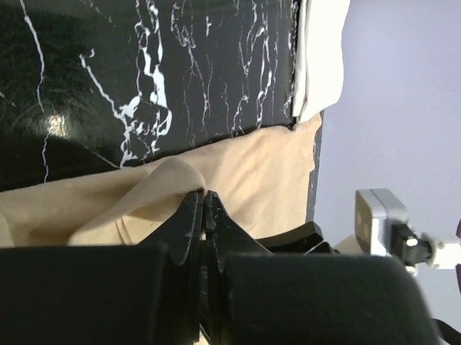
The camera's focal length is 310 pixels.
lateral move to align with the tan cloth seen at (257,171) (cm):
right 6.5
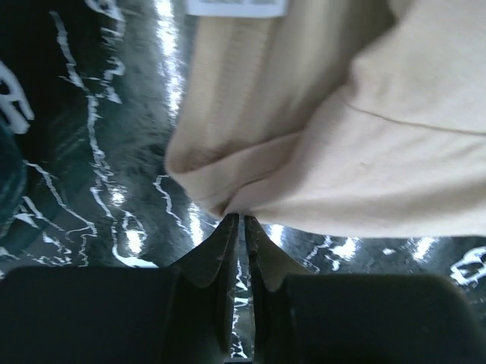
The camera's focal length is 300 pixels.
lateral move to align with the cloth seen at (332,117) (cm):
right 3.3
